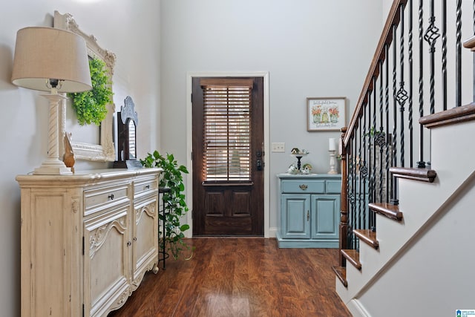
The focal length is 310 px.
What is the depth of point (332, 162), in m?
3.832
